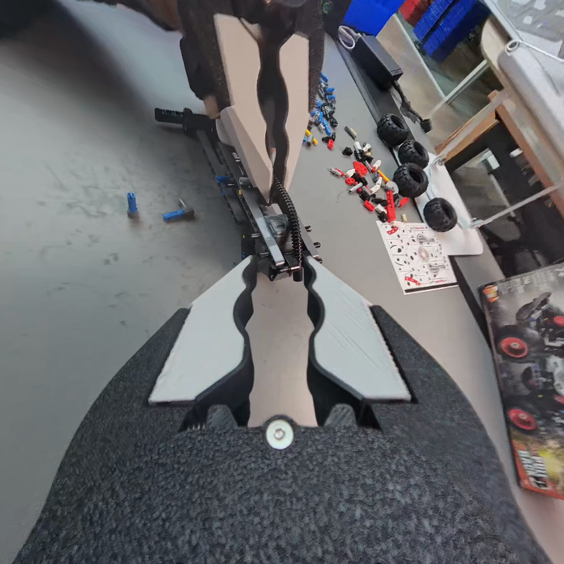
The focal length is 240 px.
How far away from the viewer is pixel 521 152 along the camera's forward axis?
1304 millimetres

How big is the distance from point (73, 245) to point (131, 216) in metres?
0.041

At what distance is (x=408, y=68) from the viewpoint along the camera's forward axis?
292.5 centimetres

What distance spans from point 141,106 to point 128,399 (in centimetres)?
26.3

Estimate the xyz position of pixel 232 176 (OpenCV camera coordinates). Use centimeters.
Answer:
(-3.9, -8.4, 18.9)

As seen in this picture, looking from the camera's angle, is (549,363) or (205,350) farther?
(549,363)

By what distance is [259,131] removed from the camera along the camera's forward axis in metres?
0.154

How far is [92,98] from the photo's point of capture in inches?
7.82

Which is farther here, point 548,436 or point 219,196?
point 548,436

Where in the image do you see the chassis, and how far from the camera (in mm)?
(264,232), 166 mm

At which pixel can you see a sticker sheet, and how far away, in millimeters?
[418, 256], 341 millimeters

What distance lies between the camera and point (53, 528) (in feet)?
0.138

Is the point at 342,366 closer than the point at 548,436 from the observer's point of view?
Yes

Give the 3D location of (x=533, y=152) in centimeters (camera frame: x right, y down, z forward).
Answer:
(123.7, -63.6, 116.4)

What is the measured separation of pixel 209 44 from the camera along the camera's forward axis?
0.419ft

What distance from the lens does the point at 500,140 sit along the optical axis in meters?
1.316

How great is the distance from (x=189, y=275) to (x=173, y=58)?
253 mm

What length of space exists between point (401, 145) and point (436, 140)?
111.18 inches

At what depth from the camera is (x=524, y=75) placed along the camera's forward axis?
0.277 m
